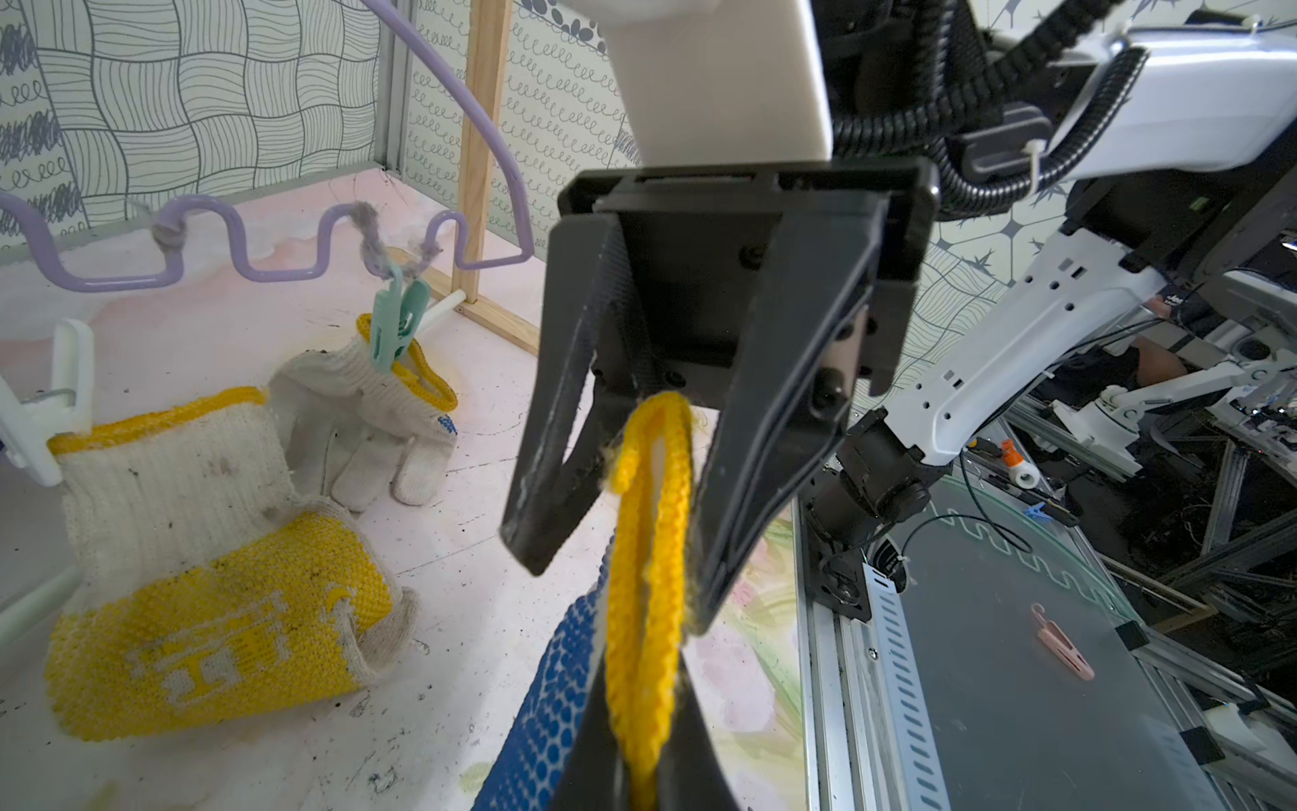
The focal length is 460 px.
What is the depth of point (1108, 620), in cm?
63.9
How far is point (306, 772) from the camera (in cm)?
23.3
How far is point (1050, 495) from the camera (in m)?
0.821
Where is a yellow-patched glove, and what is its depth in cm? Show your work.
Position in the image: (196, 532)
Opposite edges: (173, 408), (250, 715)
Size in the image = √((250 − 173)² + (715 − 408)²) = 317 px
Real size ≈ 14.0 cm
Depth = focal length × real size ÷ size in the image = 460 × 14.0 ÷ 317 = 20.3 cm
